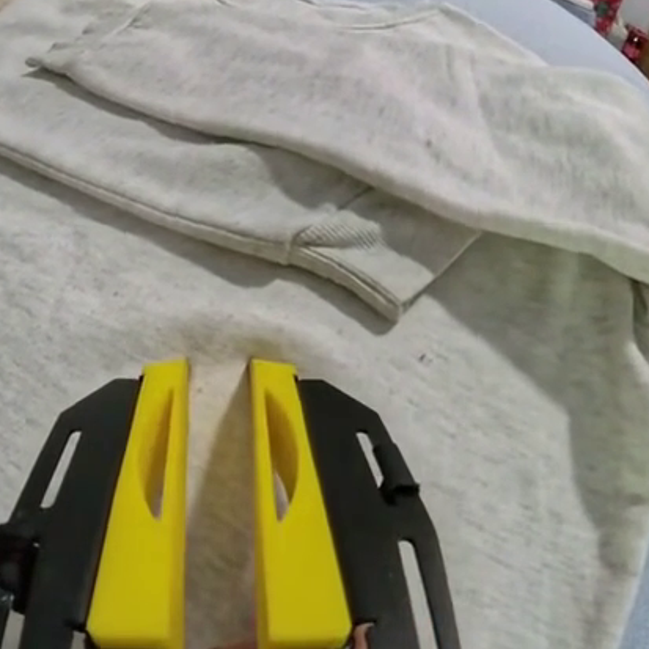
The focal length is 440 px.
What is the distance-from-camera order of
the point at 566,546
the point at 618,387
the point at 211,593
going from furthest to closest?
1. the point at 618,387
2. the point at 566,546
3. the point at 211,593

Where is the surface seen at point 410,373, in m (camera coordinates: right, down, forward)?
(0.043, 0.023, 0.215)

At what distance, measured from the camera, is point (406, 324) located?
0.229 m

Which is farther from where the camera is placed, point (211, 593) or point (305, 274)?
point (305, 274)

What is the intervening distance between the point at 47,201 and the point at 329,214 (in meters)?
0.185

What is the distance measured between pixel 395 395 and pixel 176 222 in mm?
149

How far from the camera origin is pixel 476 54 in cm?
39.6

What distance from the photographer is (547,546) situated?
181mm

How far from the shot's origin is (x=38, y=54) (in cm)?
34.6

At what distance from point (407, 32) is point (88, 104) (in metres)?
0.322

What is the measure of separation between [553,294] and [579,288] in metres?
0.020

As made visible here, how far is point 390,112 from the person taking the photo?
0.298m

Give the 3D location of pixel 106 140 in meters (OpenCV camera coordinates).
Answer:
(-0.150, -0.138, 0.278)

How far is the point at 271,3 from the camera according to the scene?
17.22 inches

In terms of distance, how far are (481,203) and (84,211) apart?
0.240 meters

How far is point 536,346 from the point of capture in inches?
9.19

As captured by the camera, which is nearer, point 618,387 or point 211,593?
point 211,593

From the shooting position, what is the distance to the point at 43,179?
260mm

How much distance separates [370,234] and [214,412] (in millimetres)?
126

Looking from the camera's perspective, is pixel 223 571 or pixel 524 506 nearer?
pixel 223 571

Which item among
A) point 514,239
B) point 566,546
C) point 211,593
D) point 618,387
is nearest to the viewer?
point 211,593

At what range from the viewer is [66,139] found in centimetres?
27.4

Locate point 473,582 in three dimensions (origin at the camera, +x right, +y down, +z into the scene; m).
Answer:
(0.071, 0.109, 0.169)
